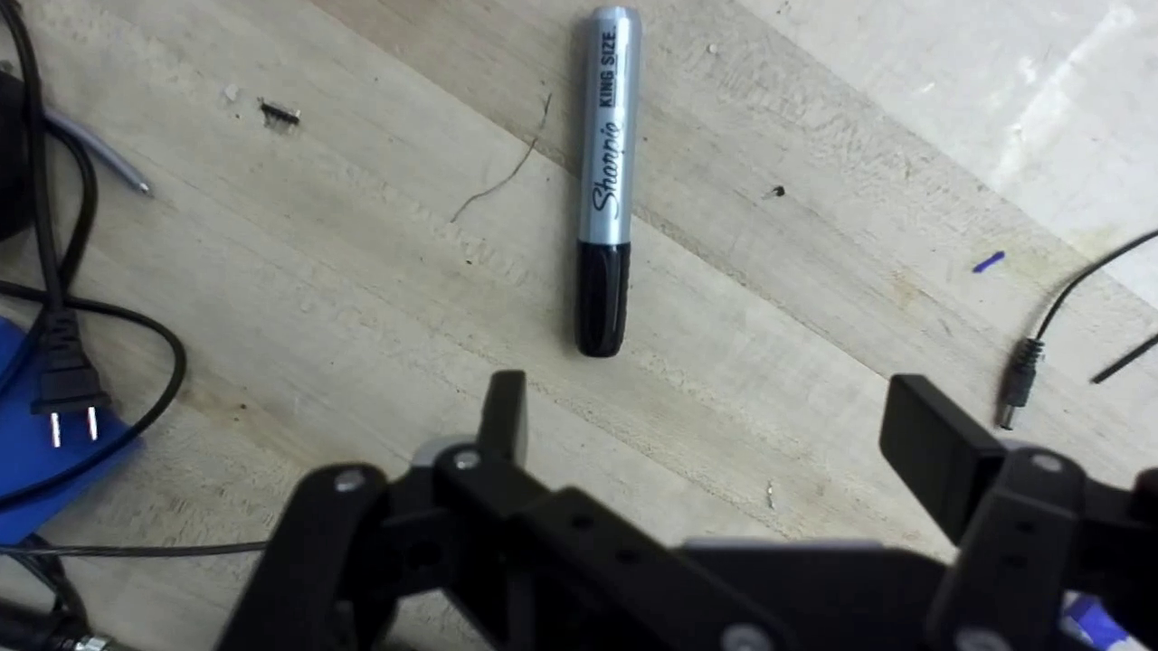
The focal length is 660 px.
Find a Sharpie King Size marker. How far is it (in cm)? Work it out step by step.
Position in the image: (609, 182)
Opposite edges: (582, 181), (630, 183)
Size in pixels = √((630 - 582)² + (183 - 181)²) = 48 px
Real size ≈ 1.9 cm
Distance = focal length · real size / size in pixels = 660 · 1.9 / 48 = 26.1 cm
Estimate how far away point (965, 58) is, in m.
0.271
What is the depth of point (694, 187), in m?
0.283
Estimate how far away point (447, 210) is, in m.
0.285
